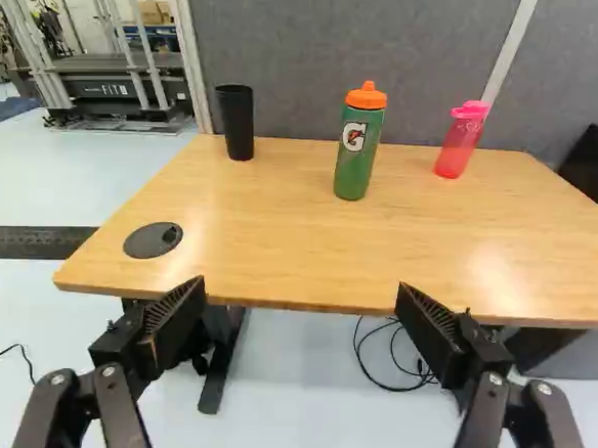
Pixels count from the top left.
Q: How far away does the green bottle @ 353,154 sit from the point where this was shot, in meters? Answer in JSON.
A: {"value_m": 0.455}
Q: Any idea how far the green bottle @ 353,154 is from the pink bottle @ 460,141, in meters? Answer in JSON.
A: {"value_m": 0.286}
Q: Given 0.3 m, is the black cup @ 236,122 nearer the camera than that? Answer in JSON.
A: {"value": false}
